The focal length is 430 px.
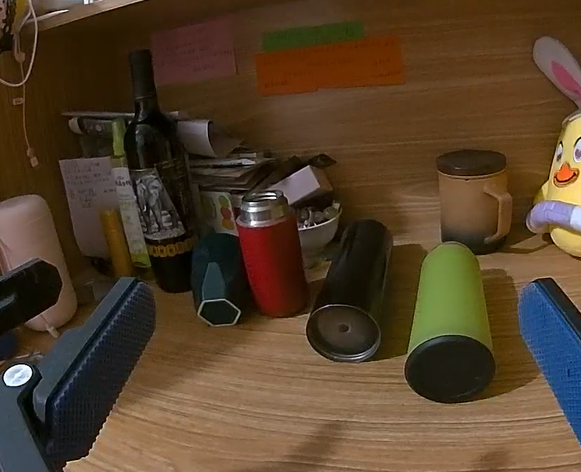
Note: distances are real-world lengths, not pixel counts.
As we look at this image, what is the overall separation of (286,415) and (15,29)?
0.522m

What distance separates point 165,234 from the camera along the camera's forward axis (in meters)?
0.505

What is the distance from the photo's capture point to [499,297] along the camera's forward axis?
413 millimetres

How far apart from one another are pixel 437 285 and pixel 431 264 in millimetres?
48

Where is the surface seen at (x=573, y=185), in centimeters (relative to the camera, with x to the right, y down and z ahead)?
(30.3, -4.4, 39.3)

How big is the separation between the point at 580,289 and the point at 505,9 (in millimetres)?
358

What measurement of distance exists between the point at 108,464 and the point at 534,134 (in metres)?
0.601

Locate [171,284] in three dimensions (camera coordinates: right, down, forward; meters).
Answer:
(-0.151, 0.064, 0.533)

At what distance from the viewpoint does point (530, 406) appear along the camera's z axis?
0.887ft

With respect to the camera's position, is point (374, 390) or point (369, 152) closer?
point (374, 390)

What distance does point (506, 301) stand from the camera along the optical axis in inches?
15.87

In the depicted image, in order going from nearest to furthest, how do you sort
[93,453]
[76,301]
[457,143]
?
[93,453], [76,301], [457,143]

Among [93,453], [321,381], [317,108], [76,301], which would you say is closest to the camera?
[93,453]

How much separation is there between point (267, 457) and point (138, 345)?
220 millimetres

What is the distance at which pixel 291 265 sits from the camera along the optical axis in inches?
17.32

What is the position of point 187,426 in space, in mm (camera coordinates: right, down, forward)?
(-85, 155, 320)

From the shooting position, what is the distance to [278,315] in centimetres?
45.6

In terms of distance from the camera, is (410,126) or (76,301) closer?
(76,301)

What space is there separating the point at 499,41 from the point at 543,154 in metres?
0.167

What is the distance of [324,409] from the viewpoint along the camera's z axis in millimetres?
321

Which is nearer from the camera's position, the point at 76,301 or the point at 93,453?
the point at 93,453

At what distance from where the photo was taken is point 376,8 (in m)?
0.501

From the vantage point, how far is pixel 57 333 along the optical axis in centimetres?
44.9
